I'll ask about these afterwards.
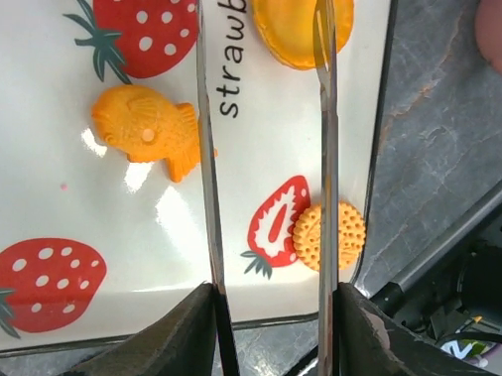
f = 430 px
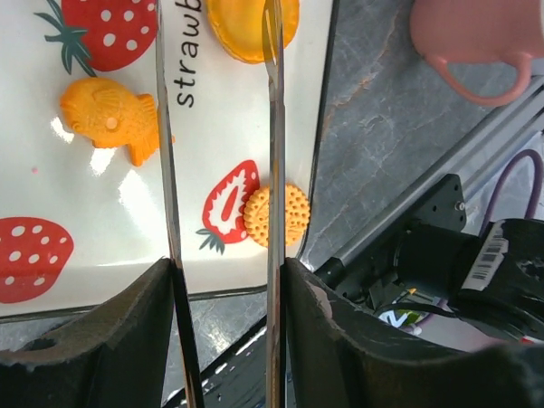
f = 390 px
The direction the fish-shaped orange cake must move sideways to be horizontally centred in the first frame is right.
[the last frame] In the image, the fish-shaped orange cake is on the left.
